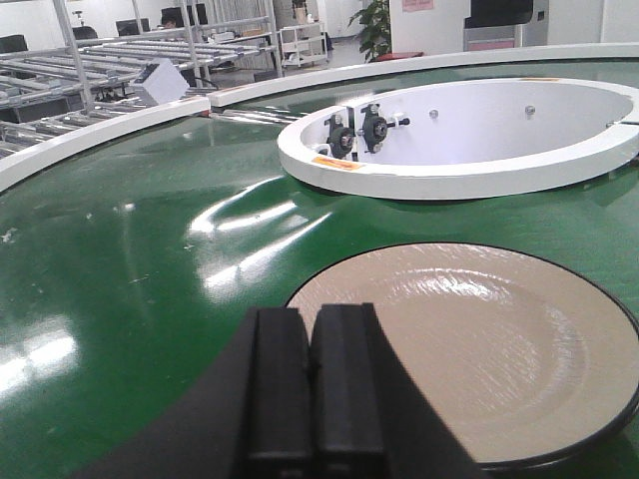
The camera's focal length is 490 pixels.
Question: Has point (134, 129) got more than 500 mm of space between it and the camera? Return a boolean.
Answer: True

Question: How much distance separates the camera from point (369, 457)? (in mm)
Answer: 73 mm or so.

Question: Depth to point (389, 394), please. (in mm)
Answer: It's roughly 86 mm from the lens.

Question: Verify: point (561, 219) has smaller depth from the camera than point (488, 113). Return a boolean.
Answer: True

